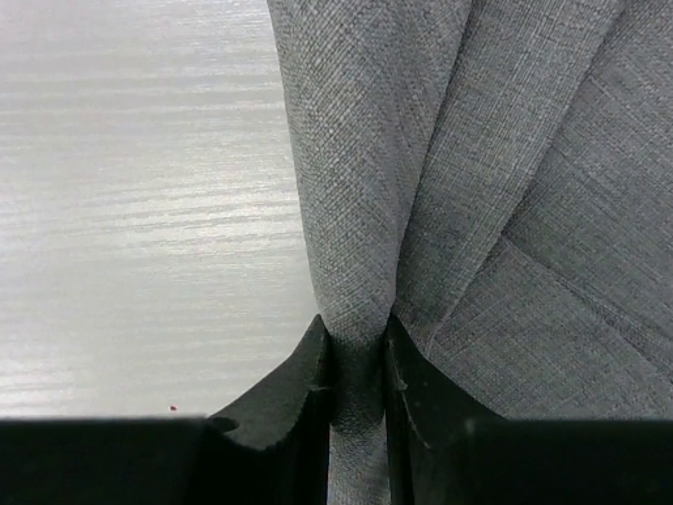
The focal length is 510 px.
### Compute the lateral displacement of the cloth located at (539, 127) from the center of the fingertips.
4.9 cm to the right

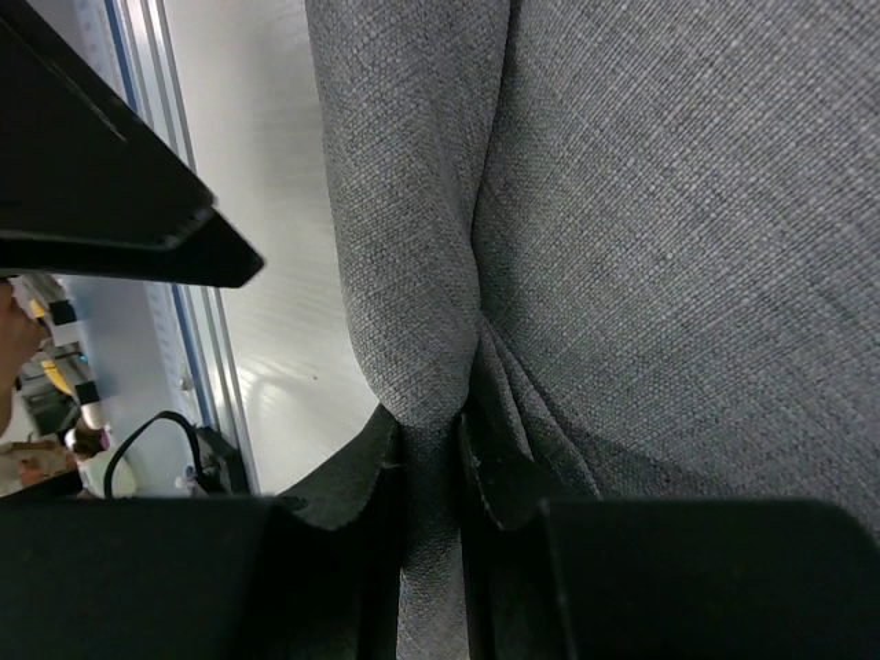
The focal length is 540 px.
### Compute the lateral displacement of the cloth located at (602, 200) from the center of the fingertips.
3.4 cm to the right

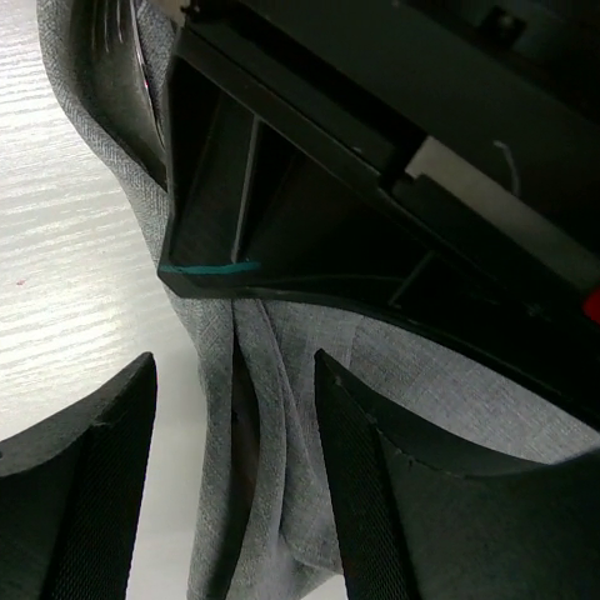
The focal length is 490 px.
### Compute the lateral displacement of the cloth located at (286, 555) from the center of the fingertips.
1.9 cm to the right

